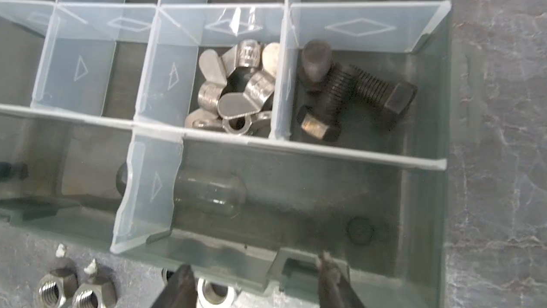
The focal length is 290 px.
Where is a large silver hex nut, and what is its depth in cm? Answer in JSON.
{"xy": [58, 283], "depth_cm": 19.9}
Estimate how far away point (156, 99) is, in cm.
16.8
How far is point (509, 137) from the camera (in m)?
0.162
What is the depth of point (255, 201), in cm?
18.7
